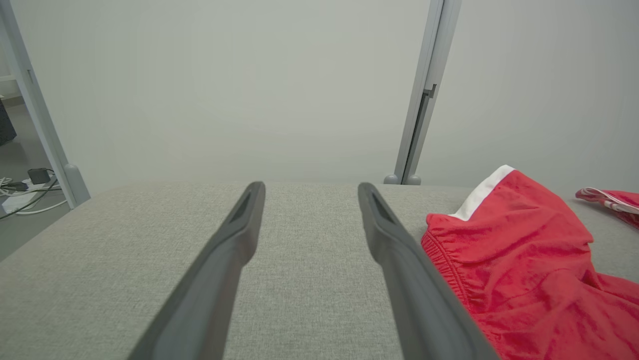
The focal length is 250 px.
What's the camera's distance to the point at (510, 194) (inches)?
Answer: 12.1 in
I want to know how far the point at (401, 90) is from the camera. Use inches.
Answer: 24.7 in
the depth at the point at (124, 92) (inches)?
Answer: 24.6 in
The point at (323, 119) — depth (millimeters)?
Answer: 661 mm
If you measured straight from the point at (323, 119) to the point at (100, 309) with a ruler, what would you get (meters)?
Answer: 0.566 m
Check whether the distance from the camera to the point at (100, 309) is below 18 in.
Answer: yes
